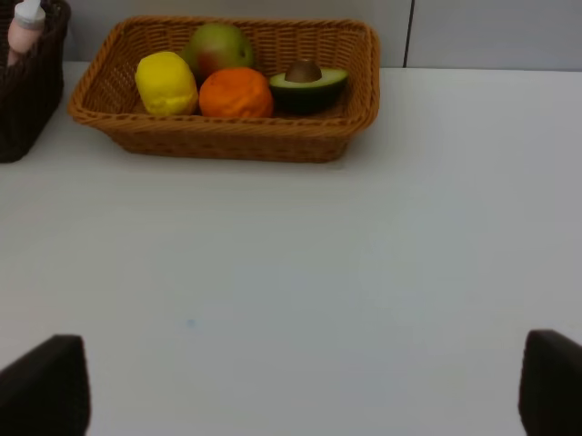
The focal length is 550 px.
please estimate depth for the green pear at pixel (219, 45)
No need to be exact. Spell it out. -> Fifty-seven centimetres
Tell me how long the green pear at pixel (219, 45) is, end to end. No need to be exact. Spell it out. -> Seven centimetres
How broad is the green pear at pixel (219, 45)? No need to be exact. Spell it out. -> Five centimetres
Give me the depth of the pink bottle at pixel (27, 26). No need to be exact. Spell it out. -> Fifty-five centimetres
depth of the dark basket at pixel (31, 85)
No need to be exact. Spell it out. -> Fifty-five centimetres
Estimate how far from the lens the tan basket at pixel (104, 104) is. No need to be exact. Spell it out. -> Fifty-seven centimetres
